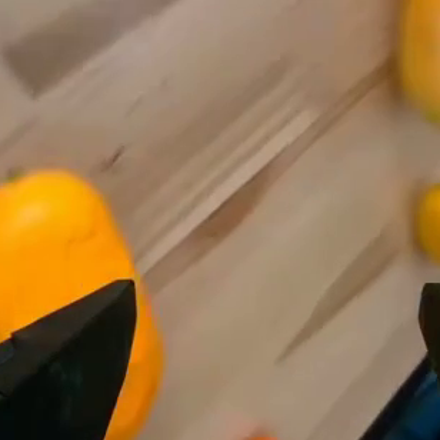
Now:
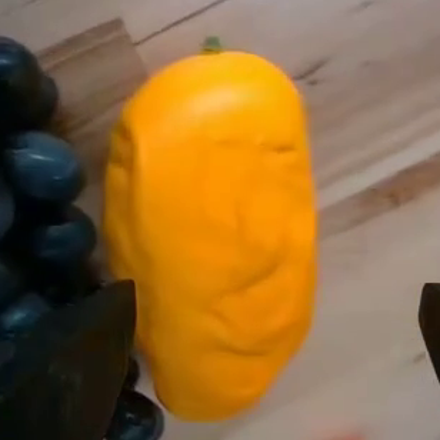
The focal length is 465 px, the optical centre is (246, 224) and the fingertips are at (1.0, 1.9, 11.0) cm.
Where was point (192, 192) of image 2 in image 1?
[25, 287]
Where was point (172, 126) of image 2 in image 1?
out of view
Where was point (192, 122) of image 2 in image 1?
[11, 239]
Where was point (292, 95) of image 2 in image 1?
[86, 193]
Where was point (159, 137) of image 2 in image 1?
out of view
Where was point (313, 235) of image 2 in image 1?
[143, 290]
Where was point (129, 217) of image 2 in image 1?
out of view
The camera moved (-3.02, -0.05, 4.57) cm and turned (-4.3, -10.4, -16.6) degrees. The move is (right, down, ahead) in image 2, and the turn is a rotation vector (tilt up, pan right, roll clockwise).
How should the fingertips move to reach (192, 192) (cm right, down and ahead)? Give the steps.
Same point in image 1: (25, 287)
Lens distortion: small
With the camera's turn undone = (25, 287) rotated by (4.3, 10.4, 16.6) degrees = (118, 200)
Shift in x = 118 − 192 = -74 px
Pixels from centre = 118 − 246 = -128 px
Depth = (focal length × move right − pixels from centre × move ahead) / shift = (465 × (-3.02) − (-128) × 4.57) / (-74) = (-1404.3 − (-584.96)) / (-74) = -819.34 / (-74) = 11.1 cm
Right of the camera = (x − centre x) × depth / focal length = (192 − 246) × 11.1 / 465 = -1.3 cm
Down from the camera = (y − centre y) × depth / focal length = (192 − 224) × 11.1 / 465 = -0.8 cm
Offset = (right, down, depth) − fingertips = (-1.3, -0.8, 11.1) − (1.0, 1.9, 11.0) = (-2.3, -2.7, 0.1) cm
Would closing now pinch that exact spot? no
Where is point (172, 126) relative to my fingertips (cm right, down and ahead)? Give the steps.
Same point in image 1: out of view, so can't triangulate
Depth ≈ 10.3 cm
Right of the camera = (x − centre x) × depth / focal length = (172 − 246) × 10.3 / 465 = -1.6 cm
Down from the camera = (y − centre y) × depth / focal length = (126 − 224) × 10.3 / 465 = -2.2 cm
Offset = (right, down, depth) − fingertips = (-1.6, -2.2, 10.3) − (1.0, 1.9, 11.0) = (-2.6, -4.1, -0.7) cm
Would closing now pinch that exact spot? no
